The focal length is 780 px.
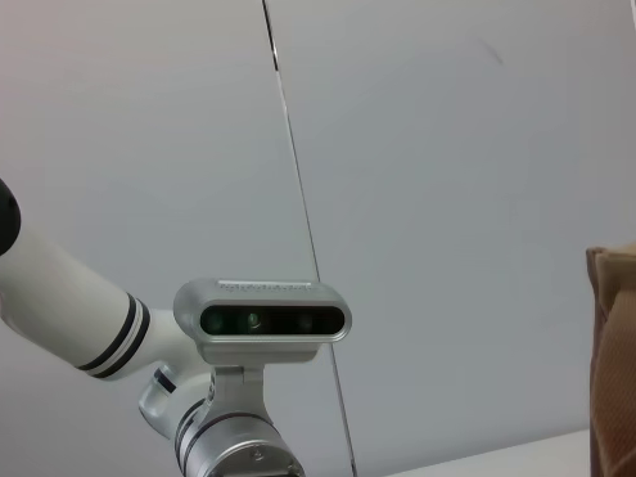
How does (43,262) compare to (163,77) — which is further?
(163,77)

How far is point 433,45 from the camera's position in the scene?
86.9 cm

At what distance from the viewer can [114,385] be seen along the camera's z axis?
81.7 centimetres

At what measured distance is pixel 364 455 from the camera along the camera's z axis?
839 mm

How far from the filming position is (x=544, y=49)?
88.0 cm

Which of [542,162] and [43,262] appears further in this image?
[542,162]

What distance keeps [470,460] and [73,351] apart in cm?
48.7

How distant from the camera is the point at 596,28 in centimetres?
88.6

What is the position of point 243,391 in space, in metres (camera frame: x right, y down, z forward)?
(-0.044, 0.090, 0.457)

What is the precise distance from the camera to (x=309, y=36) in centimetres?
86.0

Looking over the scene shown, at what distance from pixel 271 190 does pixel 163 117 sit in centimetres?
13.7

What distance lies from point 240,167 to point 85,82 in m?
0.18

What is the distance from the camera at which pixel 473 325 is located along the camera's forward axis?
2.817 ft

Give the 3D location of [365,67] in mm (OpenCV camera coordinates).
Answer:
(52, -188, 861)

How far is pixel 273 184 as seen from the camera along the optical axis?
2.769 feet

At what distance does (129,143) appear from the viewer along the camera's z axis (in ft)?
2.74

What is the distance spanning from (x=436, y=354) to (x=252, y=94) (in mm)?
348

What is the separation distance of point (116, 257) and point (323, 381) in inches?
10.05

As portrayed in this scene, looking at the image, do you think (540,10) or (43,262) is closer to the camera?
(43,262)

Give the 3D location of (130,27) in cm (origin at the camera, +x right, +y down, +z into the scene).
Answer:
(-19.8, -22.3, 84.5)

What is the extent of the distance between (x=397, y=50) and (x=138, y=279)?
375 mm
